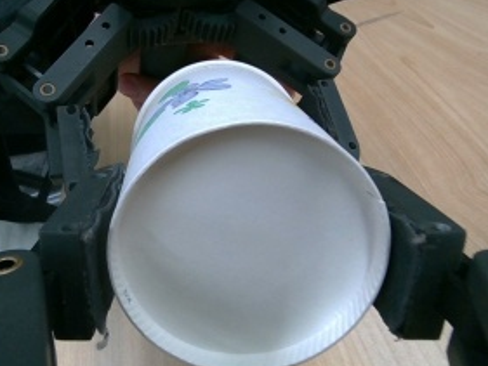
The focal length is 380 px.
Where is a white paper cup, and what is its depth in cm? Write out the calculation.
Location: (250, 233)
Endpoints: (135, 326), (327, 134)
Size in pixels = sqrt((327 - 135)**2 + (326 - 134)**2) = 272 px
Physical size ~ 5.2 cm
Distance = focal length * physical size / size in pixels = 380 * 5.2 / 272 = 7.3 cm
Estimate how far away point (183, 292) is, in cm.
7.6
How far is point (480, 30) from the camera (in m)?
0.362
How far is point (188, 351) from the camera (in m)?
0.076
